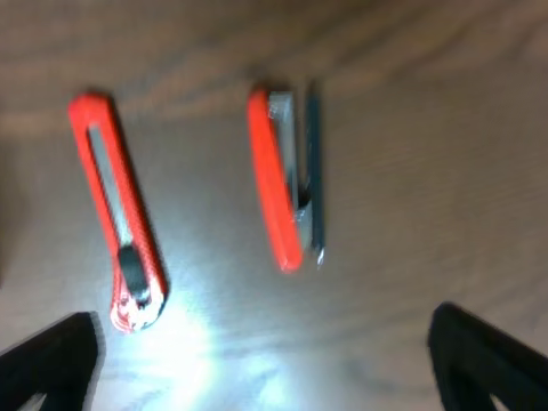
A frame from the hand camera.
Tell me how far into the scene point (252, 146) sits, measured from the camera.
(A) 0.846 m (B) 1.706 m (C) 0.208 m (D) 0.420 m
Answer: C
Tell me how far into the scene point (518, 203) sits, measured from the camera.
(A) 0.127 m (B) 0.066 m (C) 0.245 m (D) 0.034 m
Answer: C
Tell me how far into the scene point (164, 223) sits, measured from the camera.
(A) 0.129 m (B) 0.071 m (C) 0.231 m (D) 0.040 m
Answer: C
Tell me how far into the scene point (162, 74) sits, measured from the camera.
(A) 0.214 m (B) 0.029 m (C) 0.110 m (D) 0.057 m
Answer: A
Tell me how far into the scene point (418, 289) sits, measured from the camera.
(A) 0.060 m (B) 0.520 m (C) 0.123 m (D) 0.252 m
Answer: D
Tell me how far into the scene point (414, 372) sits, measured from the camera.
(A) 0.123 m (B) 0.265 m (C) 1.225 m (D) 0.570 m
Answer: B
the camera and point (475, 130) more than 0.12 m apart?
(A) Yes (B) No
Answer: A
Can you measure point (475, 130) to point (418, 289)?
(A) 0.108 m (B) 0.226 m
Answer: A
